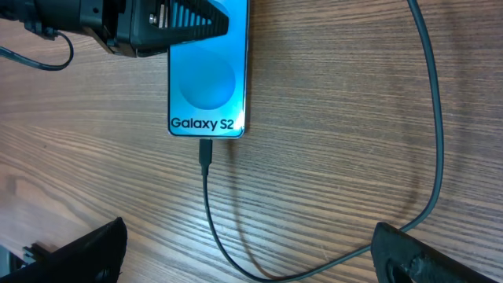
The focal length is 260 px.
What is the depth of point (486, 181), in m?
0.161
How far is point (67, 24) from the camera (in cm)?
17.8
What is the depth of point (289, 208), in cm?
22.9
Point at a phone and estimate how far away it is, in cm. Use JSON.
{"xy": [208, 61], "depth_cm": 21.5}
